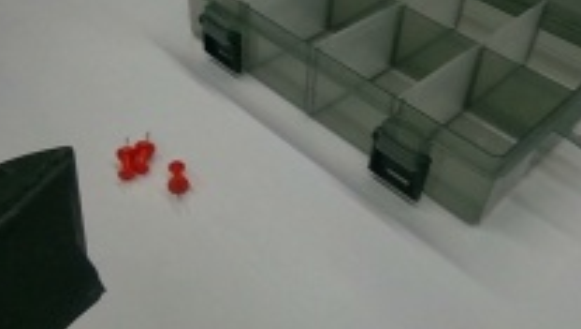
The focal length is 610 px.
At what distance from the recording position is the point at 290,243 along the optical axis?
244 millimetres

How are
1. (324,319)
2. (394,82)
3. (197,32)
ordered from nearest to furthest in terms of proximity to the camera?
(324,319) → (394,82) → (197,32)

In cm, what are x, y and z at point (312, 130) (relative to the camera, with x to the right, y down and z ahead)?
(1.1, -1.6, 29.1)

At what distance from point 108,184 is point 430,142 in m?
0.135

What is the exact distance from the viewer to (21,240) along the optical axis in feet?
0.227

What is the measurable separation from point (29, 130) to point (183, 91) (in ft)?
0.240

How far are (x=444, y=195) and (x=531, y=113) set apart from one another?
6.3 centimetres

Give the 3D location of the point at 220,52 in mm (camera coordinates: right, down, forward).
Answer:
(-36, -59, 317)

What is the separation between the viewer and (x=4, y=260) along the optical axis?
0.066 metres

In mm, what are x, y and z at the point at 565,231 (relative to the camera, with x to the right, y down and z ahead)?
(116, 28, 253)

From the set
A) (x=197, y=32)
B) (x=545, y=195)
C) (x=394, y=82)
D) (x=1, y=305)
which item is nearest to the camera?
(x=1, y=305)

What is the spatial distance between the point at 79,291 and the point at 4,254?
0.056 ft

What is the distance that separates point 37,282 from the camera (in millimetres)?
73

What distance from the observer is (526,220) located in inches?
10.07

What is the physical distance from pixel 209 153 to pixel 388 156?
0.082m

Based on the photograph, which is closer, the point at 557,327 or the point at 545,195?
the point at 557,327

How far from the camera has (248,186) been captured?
26.4 cm

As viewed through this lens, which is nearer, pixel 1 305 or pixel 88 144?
pixel 1 305

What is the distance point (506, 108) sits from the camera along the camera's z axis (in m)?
0.284

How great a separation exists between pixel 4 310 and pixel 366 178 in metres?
0.214

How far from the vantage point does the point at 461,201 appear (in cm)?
24.8

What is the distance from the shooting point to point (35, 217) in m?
0.072

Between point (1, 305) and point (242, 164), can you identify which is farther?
point (242, 164)
